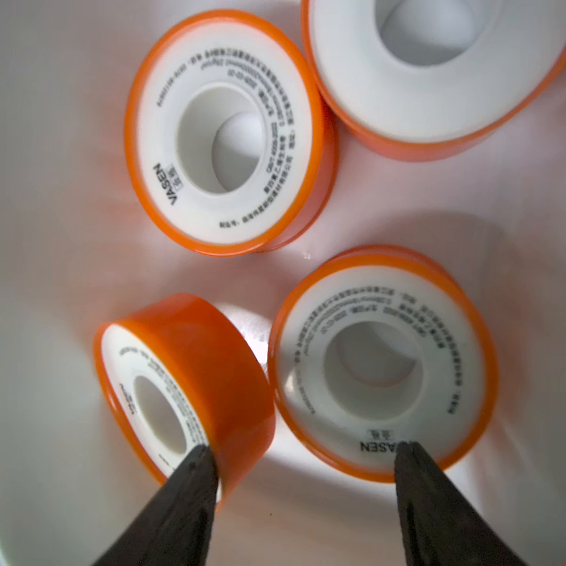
0.1 m forward along the gripper axis — would that still leave it short of the orange-rimmed white-faced spool at pixel (x=229, y=112)? Return a boolean.
False
Find the offset of the orange-rimmed sealing tape at pixel (x=182, y=378) from the fingertip point, expressed in the gripper frame.
Left 0.033 m; up 0.027 m; forward 0.003 m.
How far laterally do the gripper fingers have to travel to be aligned with the orange-rimmed white-faced spool at pixel (x=229, y=112)?
Left 0.026 m.
Tell me the up/down offset of the orange-rimmed white-faced spool at pixel (x=229, y=112) relative to the end effector's line of sight in the wrist image.
Up 0.087 m.
